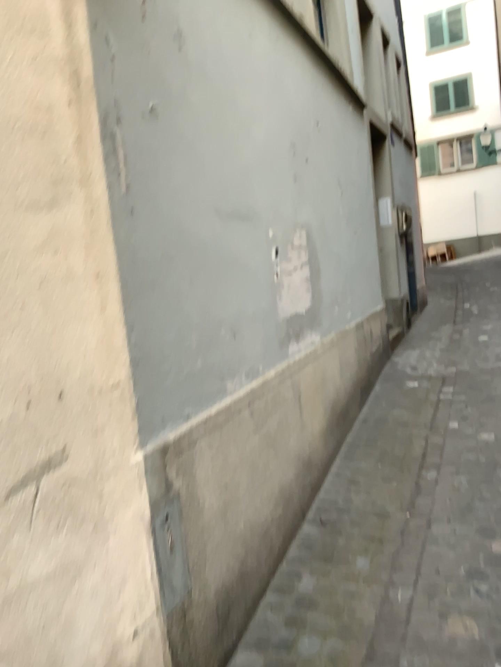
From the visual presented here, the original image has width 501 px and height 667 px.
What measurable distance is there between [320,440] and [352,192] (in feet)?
7.25

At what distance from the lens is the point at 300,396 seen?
2826 mm

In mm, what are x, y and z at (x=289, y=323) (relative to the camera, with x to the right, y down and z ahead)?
(188, -42, 2771)

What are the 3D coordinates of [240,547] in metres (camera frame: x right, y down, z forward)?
(-0.04, 0.77, 2.01)

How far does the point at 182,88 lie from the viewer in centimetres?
186

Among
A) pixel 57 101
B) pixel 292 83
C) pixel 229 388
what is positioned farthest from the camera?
pixel 292 83

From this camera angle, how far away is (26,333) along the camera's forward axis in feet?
3.67

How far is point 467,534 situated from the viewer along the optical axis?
2430 millimetres

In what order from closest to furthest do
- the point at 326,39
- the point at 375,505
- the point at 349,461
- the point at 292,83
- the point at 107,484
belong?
the point at 107,484, the point at 375,505, the point at 292,83, the point at 349,461, the point at 326,39

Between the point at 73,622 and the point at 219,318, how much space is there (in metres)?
1.09

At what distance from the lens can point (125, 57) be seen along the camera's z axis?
153cm

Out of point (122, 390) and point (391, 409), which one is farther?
point (391, 409)

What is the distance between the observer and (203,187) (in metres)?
1.96

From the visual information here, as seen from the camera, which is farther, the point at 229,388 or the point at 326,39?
the point at 326,39

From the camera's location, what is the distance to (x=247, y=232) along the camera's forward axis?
2328mm

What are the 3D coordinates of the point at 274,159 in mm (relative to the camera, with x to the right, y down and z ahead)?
(108, -831, 2701)

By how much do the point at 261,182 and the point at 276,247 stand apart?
0.32 m

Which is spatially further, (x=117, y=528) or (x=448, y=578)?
(x=448, y=578)

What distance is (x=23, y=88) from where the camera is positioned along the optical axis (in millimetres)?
1137

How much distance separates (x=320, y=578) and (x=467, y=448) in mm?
1488

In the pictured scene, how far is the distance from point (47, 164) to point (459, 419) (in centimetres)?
333

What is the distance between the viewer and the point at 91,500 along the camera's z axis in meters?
1.27

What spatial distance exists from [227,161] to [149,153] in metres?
0.59
